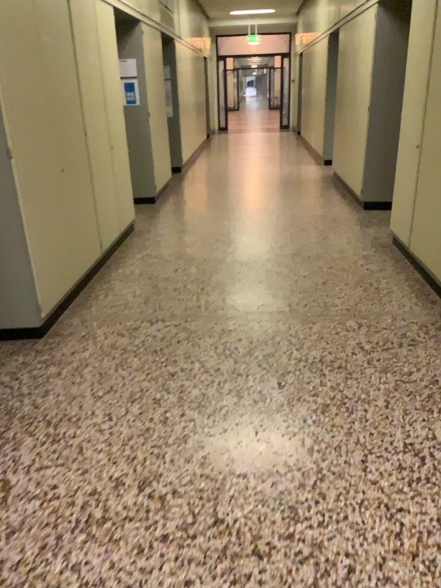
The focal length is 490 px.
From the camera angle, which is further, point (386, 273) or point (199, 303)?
point (386, 273)

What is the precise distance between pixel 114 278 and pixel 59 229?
32.0 inches

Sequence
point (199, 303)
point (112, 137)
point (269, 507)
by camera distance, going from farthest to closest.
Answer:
1. point (112, 137)
2. point (199, 303)
3. point (269, 507)

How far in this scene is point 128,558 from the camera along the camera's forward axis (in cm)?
165

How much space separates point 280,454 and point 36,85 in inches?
100

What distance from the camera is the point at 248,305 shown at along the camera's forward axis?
349 cm

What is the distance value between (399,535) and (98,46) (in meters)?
4.27

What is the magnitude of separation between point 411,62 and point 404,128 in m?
0.49

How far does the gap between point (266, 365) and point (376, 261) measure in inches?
76.2

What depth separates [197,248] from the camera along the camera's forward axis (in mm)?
4723

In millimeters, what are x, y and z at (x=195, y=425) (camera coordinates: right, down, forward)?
(-113, 641, 2285)

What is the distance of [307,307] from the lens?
3.42m

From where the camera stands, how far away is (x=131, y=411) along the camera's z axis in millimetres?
2393

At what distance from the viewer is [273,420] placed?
2297mm

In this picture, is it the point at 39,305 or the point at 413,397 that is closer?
the point at 413,397

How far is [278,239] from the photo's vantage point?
4.89m

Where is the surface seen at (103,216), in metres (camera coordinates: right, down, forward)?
(-1.05, -0.64, 4.41)

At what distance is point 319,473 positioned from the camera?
1.97m

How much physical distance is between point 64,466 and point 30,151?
1.82m

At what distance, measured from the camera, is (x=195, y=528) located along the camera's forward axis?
1755 millimetres

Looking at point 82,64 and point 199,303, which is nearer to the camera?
point 199,303

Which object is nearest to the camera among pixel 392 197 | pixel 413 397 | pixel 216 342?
pixel 413 397

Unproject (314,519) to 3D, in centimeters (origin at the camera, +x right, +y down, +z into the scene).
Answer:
(34, 84, 177)
